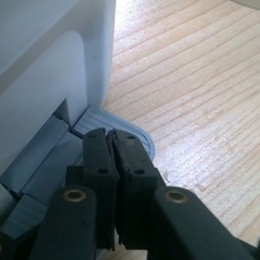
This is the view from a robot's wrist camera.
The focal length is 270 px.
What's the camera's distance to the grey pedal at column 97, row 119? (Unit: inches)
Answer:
4.5
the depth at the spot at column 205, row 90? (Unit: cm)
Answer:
15.4
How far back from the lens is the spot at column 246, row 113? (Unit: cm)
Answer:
14.8
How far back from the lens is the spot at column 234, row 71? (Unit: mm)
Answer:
162
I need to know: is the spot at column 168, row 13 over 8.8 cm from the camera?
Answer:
yes
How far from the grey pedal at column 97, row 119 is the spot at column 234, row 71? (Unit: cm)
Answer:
8.9
